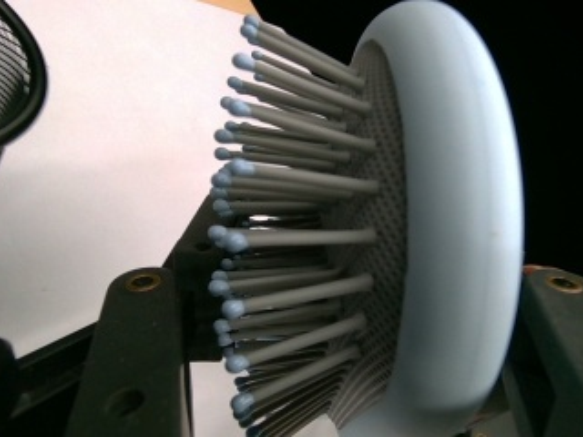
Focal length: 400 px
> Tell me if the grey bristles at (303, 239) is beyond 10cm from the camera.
Nope.
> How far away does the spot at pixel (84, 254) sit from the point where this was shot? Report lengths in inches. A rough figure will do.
Approximately 9in.
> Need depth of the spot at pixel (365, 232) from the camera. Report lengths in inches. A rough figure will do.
I'd estimate 3in.
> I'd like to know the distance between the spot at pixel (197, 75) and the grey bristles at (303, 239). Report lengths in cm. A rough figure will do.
The distance is about 33cm.
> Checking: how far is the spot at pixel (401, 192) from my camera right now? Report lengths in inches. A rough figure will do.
Around 3in.
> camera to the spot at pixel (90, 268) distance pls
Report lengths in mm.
About 221mm from the camera.
